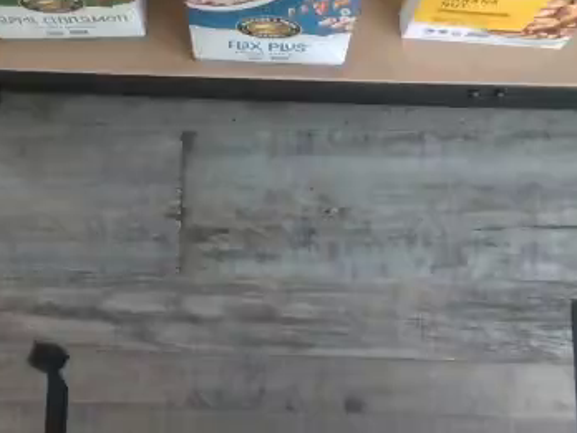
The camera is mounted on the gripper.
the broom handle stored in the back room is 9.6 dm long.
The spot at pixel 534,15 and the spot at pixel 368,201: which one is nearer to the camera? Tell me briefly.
Going with the spot at pixel 534,15.
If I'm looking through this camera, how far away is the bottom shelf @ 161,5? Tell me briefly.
About 84.4 centimetres from the camera.
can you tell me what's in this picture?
the lower parts of three boxes sit on a tan shelf above a greyish wood-look floor, with dark gripper parts poking in at the bottom left and right edge.
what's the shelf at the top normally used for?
holding and displaying items
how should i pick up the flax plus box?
grip it gently by its sides so the cardboard doesn't get crushed.
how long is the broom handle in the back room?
it's 9.6 dm long.
